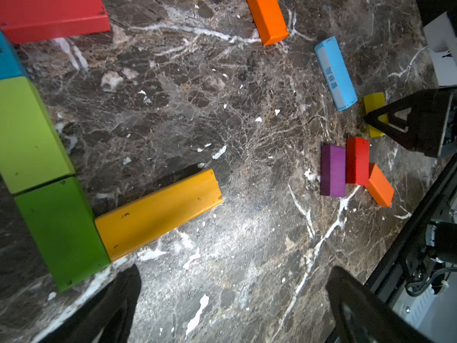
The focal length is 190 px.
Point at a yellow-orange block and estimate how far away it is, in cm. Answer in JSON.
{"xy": [159, 212], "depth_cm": 14.3}
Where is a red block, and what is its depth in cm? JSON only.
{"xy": [49, 17], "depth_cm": 12.3}
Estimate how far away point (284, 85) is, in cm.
22.7
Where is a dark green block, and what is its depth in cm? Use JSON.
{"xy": [61, 228], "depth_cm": 11.9}
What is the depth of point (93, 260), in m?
0.12
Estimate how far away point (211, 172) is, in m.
0.16
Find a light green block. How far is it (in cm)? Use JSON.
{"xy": [16, 134], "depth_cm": 11.3}
